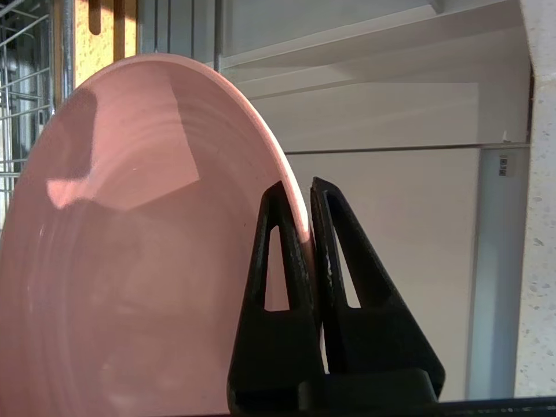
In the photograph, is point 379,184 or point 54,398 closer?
point 54,398

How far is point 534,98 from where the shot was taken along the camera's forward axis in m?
0.271

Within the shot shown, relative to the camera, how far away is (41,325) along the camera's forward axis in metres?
0.192

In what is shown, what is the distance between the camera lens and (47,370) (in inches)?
7.39

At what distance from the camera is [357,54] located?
1.150 feet

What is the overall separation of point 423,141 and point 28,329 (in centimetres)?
33.5

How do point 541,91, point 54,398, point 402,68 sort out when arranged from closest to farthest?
point 54,398 < point 541,91 < point 402,68

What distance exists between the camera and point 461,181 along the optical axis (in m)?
0.328

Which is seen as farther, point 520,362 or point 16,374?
point 520,362

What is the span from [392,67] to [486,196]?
0.149 metres

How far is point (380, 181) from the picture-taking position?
1.237ft

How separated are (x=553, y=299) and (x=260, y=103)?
362mm

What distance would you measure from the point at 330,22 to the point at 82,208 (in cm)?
24.8

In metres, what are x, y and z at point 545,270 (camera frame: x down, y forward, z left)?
(0.044, 0.267, -0.192)

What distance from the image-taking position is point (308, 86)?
0.421 metres

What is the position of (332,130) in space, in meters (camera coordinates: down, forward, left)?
(-0.086, 0.414, -0.059)

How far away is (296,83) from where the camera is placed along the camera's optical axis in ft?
1.383

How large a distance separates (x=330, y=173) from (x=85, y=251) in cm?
27.7

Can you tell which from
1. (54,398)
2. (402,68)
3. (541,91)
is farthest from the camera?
(402,68)

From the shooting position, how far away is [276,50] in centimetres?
36.2

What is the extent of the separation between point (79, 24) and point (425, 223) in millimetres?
320

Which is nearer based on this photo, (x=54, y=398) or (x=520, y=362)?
(x=54, y=398)

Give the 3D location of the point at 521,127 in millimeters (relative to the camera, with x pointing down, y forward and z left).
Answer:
(-63, 294, -191)
